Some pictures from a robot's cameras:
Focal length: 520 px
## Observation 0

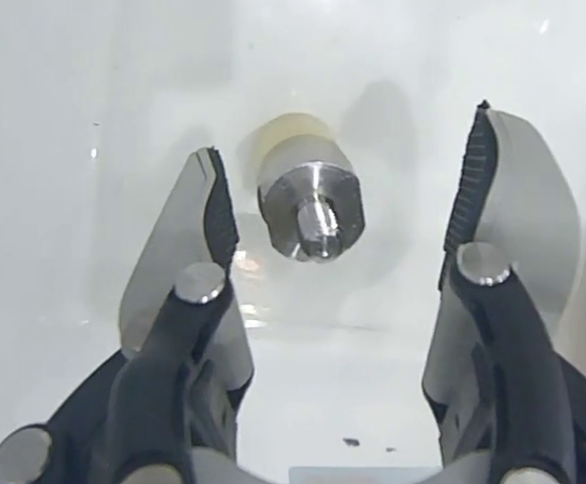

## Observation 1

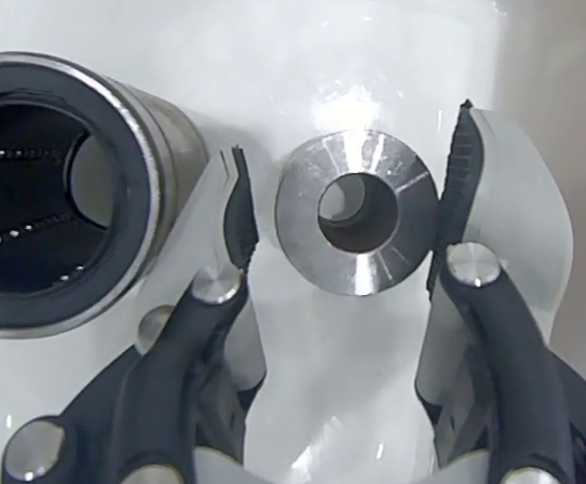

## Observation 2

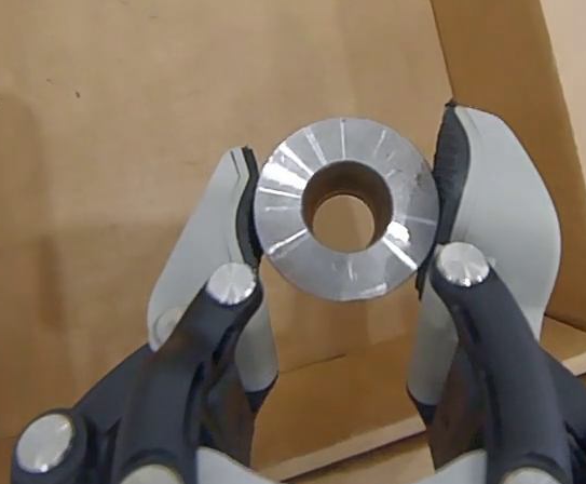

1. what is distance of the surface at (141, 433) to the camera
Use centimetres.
I'd estimate 7.3 centimeters.
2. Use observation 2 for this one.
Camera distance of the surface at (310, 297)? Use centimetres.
21.5 centimeters or so.
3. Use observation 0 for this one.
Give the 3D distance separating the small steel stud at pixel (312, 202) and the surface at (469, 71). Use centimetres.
7.3 centimeters or so.
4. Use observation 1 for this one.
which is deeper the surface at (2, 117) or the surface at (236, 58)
The surface at (236, 58), it's more distant.
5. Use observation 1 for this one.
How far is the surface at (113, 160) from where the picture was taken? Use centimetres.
The surface at (113, 160) sits about 9.7 centimeters away.
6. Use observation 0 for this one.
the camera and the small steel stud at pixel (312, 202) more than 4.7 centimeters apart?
Yep
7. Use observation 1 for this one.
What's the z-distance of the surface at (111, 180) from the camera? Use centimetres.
I'd estimate 16.7 centimeters.
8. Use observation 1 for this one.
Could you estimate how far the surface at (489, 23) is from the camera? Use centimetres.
The surface at (489, 23) sits about 15.6 centimeters away.
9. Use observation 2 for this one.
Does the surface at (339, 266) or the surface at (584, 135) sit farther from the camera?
The surface at (584, 135) is more distant.
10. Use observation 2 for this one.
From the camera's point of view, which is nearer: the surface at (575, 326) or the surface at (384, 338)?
It looks like the surface at (575, 326) is nearer.
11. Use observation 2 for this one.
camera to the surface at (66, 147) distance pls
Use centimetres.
20.4 centimeters.
